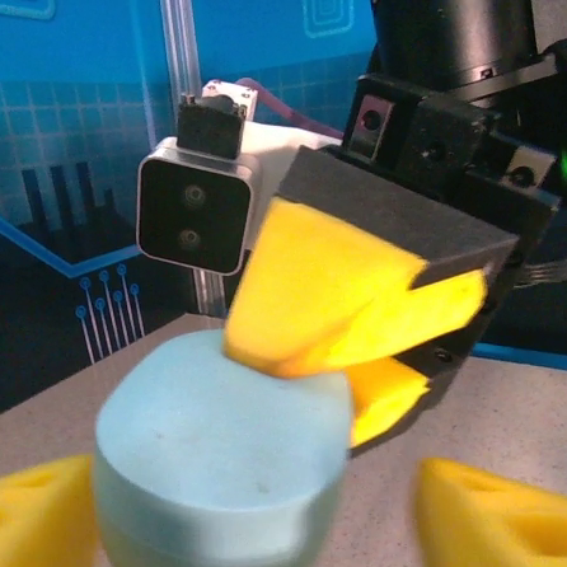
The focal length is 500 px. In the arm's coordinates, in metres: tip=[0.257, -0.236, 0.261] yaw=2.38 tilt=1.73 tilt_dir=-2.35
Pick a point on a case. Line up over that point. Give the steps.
Case: pixel (218, 464)
Going straight down, the gripper lands at: (255, 486)
Error right in the picture ≈ -0.005 m
Error up in the picture ≈ -0.009 m (as if seen from straight overhead; perspective puts the point's pixel above the landing spot)
Picture right, in the arm's axes = (cos(yaw), sin(yaw)) = (cos(2.38), sin(2.38)) = (-0.724, 0.690)
Picture up, in the arm's axes = (-sin(yaw), cos(yaw)) = (-0.690, -0.724)
Move = error right × picture right + error up × picture up = -0.005 × (-0.724, 0.690) + (-0.009) × (-0.690, -0.724) = (0.010, 0.003) m
New position = tip + move = (0.257, -0.236) + (0.010, 0.003) = (0.267, -0.233) m
Length of the move = √(0.010² + 0.003²) = 0.010 m
Lined up before the move (within 0.02 m)? 0.010 < 0.02, so yes
